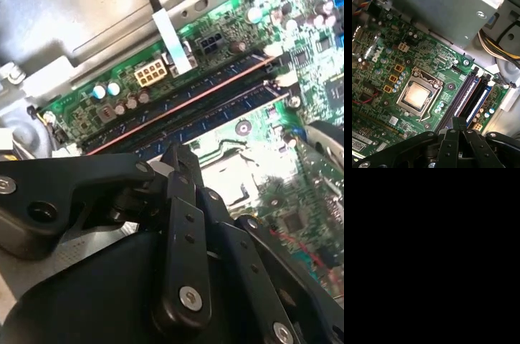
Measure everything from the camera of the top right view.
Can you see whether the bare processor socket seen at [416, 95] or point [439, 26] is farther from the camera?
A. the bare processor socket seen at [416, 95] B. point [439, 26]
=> A.
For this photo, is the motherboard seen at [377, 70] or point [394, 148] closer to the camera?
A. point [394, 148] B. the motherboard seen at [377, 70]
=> A.
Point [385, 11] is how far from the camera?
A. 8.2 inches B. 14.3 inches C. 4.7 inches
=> A.
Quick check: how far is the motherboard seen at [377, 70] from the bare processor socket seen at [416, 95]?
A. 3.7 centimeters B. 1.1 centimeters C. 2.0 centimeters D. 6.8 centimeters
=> D.
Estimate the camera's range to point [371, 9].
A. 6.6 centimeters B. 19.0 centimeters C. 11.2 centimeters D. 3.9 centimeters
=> B.
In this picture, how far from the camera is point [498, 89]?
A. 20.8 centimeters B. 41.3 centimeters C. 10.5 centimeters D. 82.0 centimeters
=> A.
